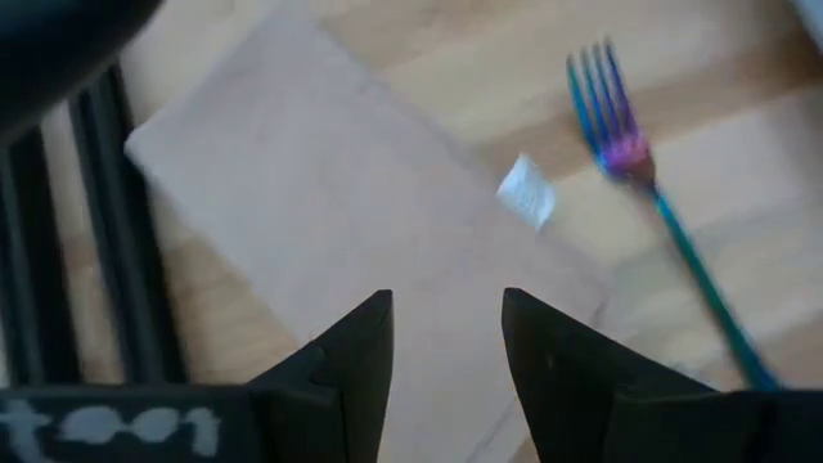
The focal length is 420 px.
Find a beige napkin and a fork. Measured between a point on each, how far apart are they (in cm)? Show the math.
Beige napkin: at (327, 188), depth ≈ 21.1 cm
Fork: at (612, 134), depth ≈ 19.6 cm
Difference across the image ≈ 14.0 cm
Depth difference = 21.1 - 19.6 = 1.5 cm
Distance = √(difference across the image² + depth difference²) = √(14.0² + 1.5²) = 14.1 cm
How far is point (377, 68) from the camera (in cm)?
21.9
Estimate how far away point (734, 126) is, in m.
0.19
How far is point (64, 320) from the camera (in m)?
0.20
